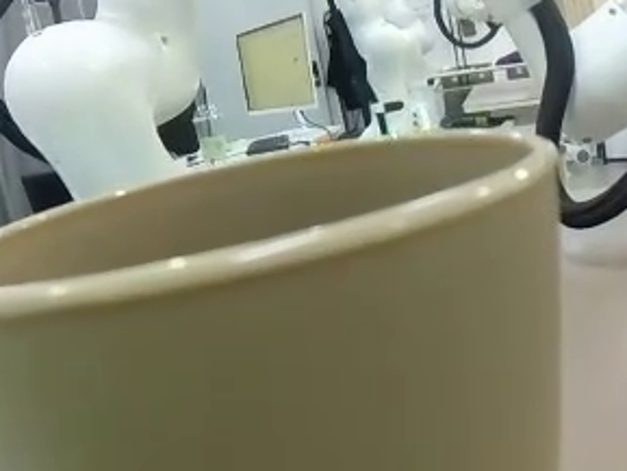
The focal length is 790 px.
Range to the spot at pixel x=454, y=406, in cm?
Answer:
7 centimeters
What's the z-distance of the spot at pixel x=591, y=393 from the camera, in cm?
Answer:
38 centimeters
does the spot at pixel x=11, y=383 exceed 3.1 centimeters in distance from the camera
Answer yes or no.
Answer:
Yes
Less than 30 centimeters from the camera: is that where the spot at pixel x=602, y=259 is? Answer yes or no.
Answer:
No
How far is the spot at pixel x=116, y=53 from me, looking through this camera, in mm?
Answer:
637 millimeters
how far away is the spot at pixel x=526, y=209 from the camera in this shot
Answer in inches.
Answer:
3 inches
